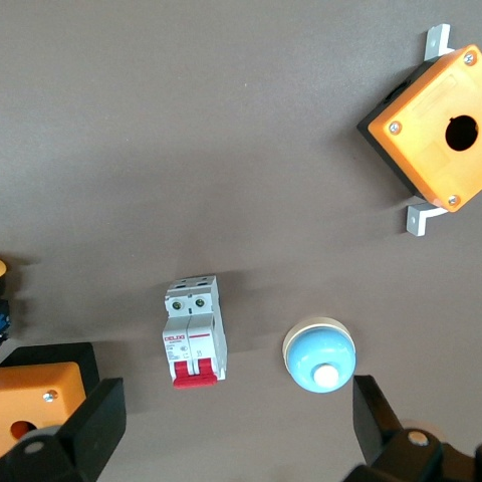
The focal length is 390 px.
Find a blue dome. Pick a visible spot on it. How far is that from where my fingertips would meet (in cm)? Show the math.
Where the fingertips would meet: pixel (238, 384), depth ≈ 16.4 cm
Blue dome: pixel (319, 353), depth ≈ 31.9 cm
Ahead = object depth − fingertip depth = 31.9 − 16.4 = 15.5 cm
Right of the fingertips ≈ 5.6 cm
Down from the fingertips ≈ 3.2 cm
Distance = √(ahead² + right² + down²) = √(15.5² + 5.6² + 3.2²) = 16.8 cm
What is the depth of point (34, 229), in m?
0.316
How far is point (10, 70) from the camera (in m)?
0.282
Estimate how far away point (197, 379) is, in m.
0.283
